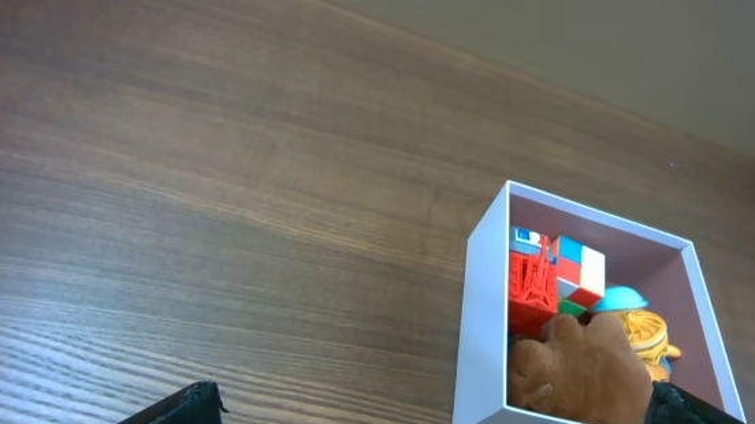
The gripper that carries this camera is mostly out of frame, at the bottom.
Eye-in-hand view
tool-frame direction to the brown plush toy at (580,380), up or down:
down
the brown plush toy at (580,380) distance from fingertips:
250mm
